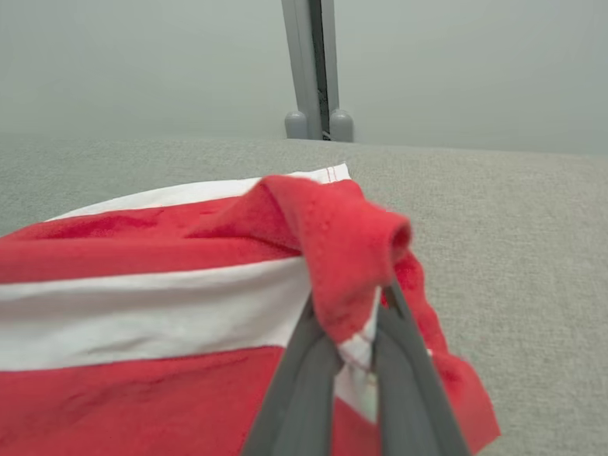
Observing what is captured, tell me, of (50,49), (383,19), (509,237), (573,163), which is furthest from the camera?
(50,49)

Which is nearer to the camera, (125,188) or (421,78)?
(125,188)

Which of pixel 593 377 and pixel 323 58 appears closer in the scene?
pixel 593 377

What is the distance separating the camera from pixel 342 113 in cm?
63.2

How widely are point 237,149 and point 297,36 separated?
29.8 centimetres

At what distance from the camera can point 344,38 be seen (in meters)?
0.55

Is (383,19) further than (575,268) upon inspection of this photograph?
Yes

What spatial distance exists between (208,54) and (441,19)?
0.35 metres

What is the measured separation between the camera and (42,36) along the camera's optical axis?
66.1cm

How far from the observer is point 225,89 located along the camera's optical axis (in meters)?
0.65

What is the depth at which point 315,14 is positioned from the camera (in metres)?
0.55

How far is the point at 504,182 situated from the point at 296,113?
1.403 feet

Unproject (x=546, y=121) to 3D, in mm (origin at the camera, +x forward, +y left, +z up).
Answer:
(550, -379, 169)

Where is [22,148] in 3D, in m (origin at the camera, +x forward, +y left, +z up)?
(0.411, 0.277, 0.078)

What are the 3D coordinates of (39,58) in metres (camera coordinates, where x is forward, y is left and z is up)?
(0.693, 0.442, 0.284)

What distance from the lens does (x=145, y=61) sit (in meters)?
0.65

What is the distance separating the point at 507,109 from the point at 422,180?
371mm

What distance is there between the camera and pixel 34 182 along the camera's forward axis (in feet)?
1.14

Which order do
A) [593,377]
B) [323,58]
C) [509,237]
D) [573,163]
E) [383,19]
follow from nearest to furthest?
[593,377] < [509,237] < [573,163] < [383,19] < [323,58]

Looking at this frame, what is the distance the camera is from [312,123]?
2.165 feet

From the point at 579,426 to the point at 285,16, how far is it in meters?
0.58

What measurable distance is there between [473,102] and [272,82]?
1.043 ft

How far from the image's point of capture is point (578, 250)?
22.0 cm
